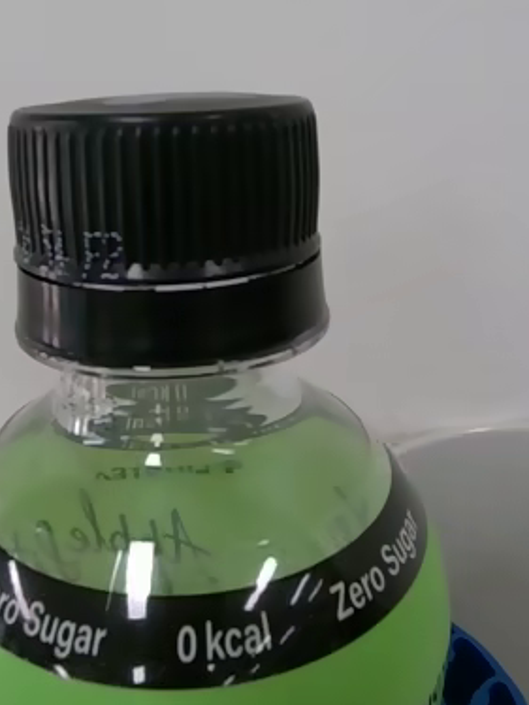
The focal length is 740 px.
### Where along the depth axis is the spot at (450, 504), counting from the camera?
40.3 centimeters.

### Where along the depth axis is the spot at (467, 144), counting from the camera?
31.7 centimeters.

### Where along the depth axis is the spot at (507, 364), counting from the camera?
37.0 centimeters.

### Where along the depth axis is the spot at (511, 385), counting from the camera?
37.6 centimeters.

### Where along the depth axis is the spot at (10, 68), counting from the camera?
32.7 centimeters.

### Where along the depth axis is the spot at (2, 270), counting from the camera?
37.7 centimeters.

